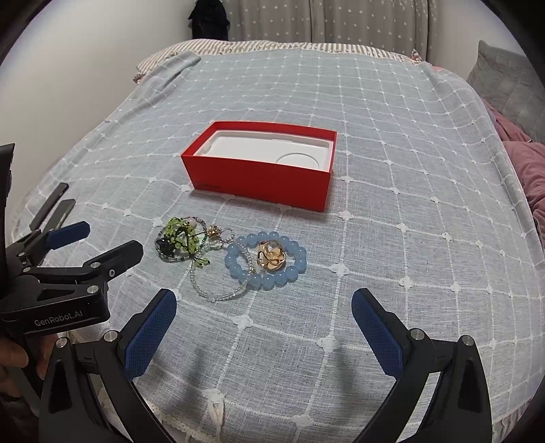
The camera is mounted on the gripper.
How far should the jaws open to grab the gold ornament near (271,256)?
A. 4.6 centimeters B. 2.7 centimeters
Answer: B
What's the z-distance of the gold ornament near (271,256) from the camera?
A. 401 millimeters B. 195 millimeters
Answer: B
